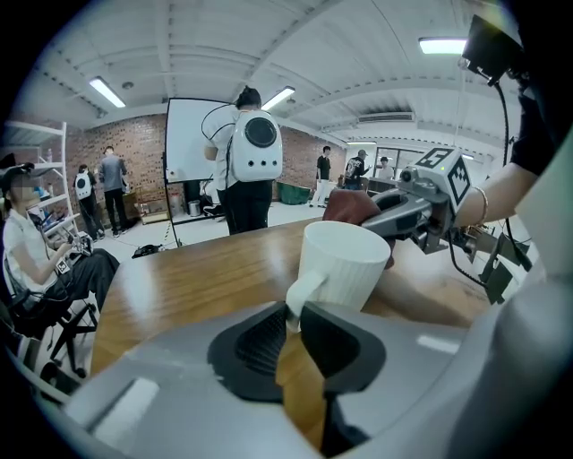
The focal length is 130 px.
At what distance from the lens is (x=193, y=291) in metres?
0.159

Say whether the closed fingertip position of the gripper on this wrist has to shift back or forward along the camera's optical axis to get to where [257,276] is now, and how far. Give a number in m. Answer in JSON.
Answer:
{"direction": "forward", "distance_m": 0.097}

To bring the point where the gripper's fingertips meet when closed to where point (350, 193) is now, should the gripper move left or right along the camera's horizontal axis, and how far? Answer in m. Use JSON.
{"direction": "right", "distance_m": 0.078}

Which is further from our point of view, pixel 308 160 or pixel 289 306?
pixel 308 160

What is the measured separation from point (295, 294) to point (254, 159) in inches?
33.75

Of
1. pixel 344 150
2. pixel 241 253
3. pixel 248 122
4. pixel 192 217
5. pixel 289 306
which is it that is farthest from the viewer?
pixel 344 150

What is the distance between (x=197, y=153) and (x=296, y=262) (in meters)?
1.531

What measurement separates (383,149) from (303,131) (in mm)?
2727

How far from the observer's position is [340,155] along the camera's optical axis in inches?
174.34

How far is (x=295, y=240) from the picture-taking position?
12.98 inches

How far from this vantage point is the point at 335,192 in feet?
0.634

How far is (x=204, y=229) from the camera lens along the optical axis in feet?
6.781

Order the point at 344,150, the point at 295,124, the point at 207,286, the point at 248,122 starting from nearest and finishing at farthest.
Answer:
the point at 207,286, the point at 248,122, the point at 295,124, the point at 344,150

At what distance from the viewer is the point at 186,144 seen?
99.4 cm

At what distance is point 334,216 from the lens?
200 millimetres

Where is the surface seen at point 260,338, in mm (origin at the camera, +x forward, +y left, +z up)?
(69, 18, -65)

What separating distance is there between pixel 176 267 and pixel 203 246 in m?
0.083

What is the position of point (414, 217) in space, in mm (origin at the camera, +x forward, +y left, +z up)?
(135, -159, 19)

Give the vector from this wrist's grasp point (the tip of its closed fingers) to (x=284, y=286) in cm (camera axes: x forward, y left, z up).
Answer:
(8.2, 1.6, -2.7)

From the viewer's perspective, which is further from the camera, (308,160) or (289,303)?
(308,160)

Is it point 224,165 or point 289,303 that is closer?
point 289,303

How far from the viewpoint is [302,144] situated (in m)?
3.716

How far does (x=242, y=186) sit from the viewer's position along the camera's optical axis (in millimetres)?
915

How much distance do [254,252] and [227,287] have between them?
0.328ft

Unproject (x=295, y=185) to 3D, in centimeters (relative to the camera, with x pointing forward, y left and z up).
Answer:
(406.7, -19.4, 146.7)

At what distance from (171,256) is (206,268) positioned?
94mm

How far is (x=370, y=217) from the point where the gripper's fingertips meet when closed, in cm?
13.8
